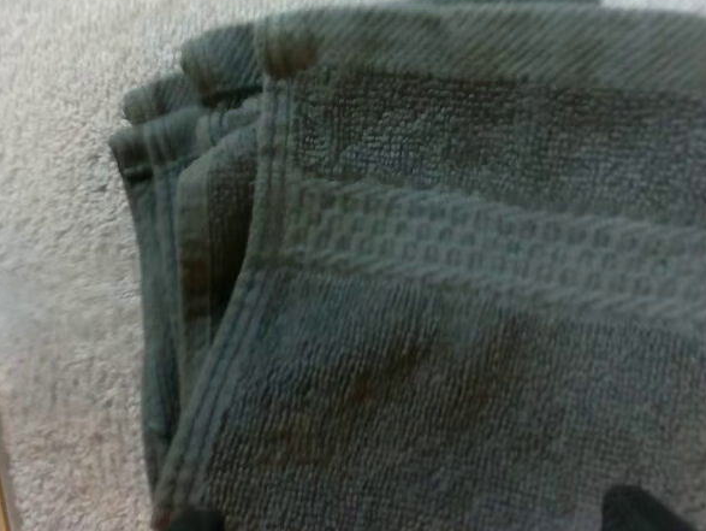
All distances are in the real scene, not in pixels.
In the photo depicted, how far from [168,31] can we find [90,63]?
25 millimetres

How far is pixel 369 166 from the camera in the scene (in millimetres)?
181

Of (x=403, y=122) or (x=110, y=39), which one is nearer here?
(x=403, y=122)

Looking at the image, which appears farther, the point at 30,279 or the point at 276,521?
the point at 30,279

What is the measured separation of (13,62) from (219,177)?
8.9 centimetres

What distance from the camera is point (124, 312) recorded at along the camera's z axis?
23.3 cm

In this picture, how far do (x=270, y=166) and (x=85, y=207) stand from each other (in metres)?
0.078

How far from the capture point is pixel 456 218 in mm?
134

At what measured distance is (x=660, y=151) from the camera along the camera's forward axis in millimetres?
171

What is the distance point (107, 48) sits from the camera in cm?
22.7

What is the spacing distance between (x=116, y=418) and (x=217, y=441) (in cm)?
11.8

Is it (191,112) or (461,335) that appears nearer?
(461,335)

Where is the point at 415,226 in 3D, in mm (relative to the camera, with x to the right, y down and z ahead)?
(13, -8, 148)

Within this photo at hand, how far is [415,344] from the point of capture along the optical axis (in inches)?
5.19

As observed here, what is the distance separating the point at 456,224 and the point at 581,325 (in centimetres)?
2.9

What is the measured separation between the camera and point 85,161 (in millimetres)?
230

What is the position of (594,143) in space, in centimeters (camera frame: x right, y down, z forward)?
(4.9, -2.5, 14.9)

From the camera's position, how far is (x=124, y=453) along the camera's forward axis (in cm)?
23.5

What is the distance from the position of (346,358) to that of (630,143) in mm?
78

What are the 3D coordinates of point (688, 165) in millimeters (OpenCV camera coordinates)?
(82, -24, 178)

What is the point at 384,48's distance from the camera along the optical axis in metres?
0.159
